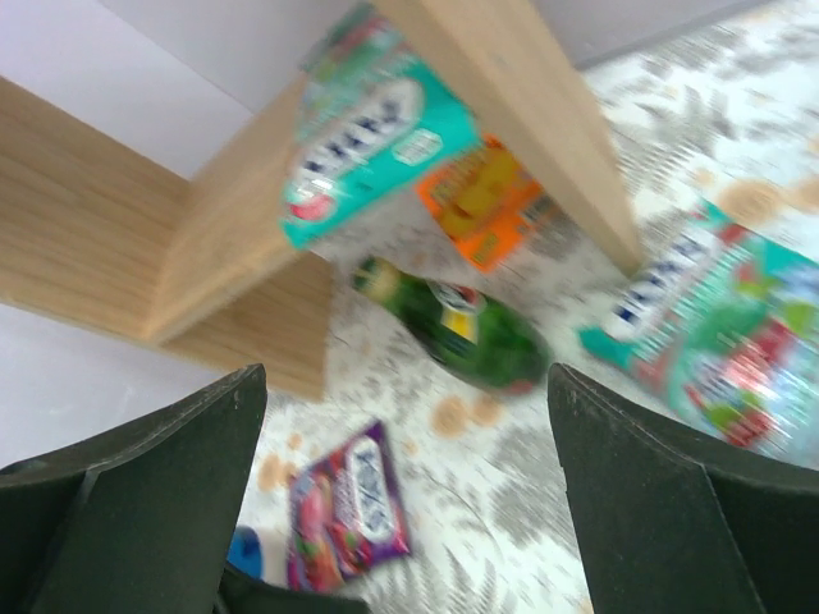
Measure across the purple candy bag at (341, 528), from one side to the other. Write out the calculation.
Actual span ≈ 11.5 cm
Opposite edges: (325, 457), (353, 577)
Span in pixels = sqrt((353 - 325)^2 + (577 - 457)^2) = 123 px
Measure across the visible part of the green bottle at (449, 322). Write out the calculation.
Actual span ≈ 5.5 cm
Opposite edges: (432, 357), (467, 288)
Span in pixels = sqrt((467 - 432)^2 + (357 - 288)^2) = 77 px
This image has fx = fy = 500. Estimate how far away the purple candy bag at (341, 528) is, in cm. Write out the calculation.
Depth = focal length * actual span / span in pixels = 500 * 11.5 / 123 = 46.7 cm
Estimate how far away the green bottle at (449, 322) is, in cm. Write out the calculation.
Depth = focal length * actual span / span in pixels = 500 * 5.5 / 77 = 35.7 cm
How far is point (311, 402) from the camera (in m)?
0.601
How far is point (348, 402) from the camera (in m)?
0.565
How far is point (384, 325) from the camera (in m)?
0.573
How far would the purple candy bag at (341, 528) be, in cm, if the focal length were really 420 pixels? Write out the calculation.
Depth = focal length * actual span / span in pixels = 420 * 11.5 / 123 = 39.3 cm
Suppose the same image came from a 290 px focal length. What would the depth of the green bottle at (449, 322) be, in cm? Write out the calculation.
Depth = focal length * actual span / span in pixels = 290 * 5.5 / 77 = 20.7 cm
